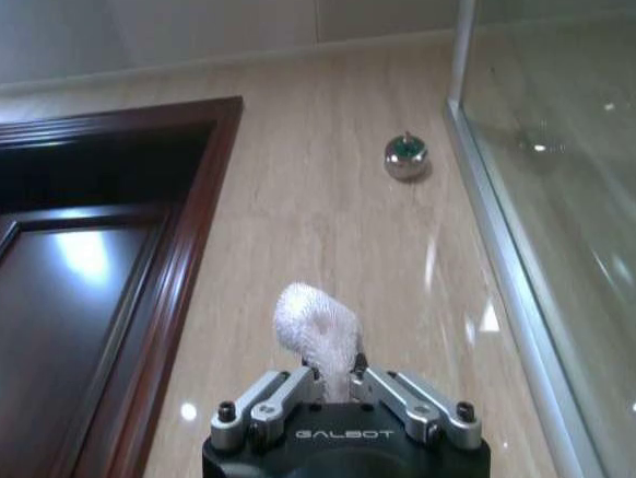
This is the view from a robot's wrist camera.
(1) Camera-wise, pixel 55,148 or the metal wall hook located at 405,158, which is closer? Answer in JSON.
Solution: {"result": "metal wall hook located at 405,158"}
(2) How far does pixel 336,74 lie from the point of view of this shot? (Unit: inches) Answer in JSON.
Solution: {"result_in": 39.7}
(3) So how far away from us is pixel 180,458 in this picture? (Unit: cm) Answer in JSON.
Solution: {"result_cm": 45.6}
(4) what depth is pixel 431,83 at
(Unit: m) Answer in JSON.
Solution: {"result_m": 0.929}
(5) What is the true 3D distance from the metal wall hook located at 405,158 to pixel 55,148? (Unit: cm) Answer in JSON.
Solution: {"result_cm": 91.8}
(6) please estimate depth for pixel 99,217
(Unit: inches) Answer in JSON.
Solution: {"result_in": 36.8}
